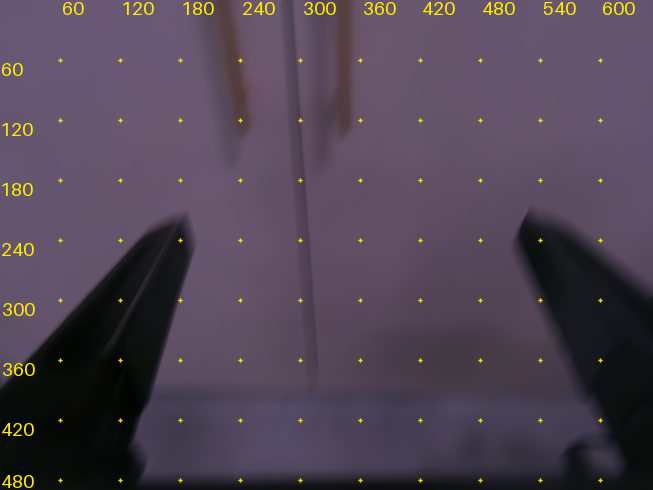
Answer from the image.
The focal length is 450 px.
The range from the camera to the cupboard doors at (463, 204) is 43.1 cm.
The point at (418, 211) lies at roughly 43.9 cm from the camera.
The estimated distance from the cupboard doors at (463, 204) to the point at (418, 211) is 4.4 cm.
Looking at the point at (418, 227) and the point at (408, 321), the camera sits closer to the point at (418, 227).
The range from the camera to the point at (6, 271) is 49.7 cm.
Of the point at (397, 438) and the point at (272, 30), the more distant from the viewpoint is the point at (397, 438).
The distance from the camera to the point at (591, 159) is 39.6 cm.
